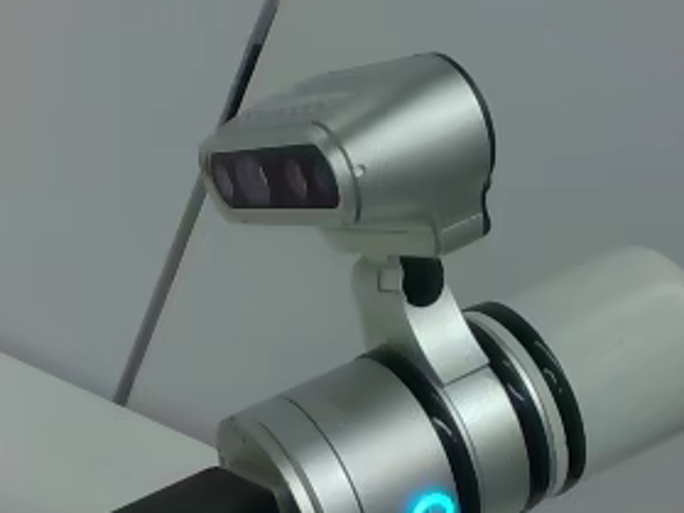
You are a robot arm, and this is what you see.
Point <427, 428> sits 42 cm from the camera.
Point <327, 447> and point <442, 28> differ in depth, and the closer of them is point <327, 447>.
The Euclidean distance from point <371, 114> to point <427, 428> measures 9 cm.
